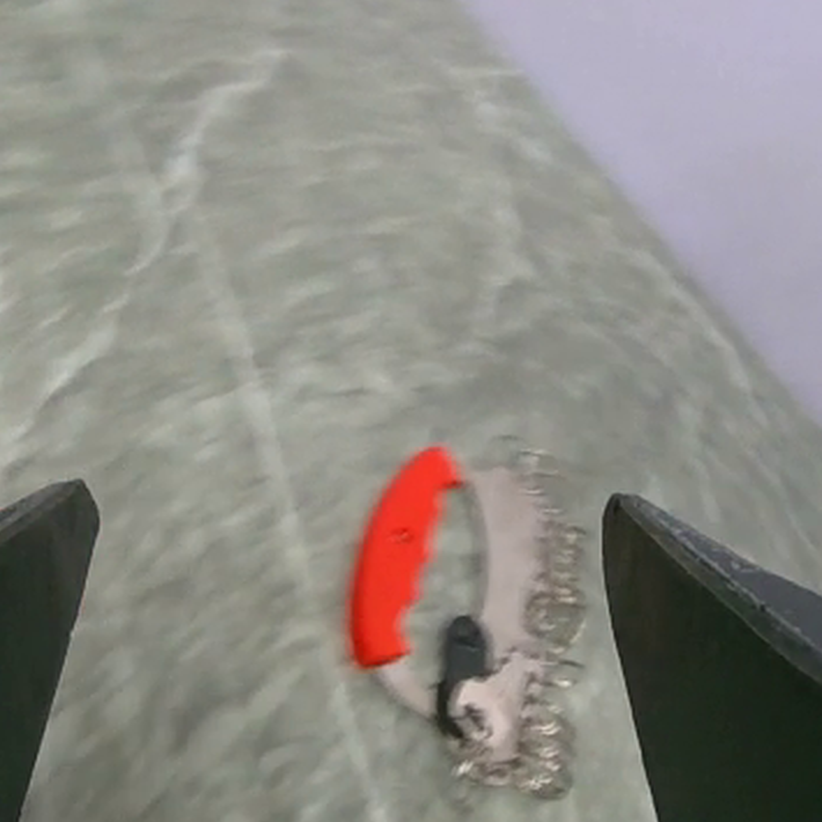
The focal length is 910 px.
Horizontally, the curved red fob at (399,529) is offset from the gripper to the right.
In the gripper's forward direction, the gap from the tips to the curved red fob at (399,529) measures 4.5 in.
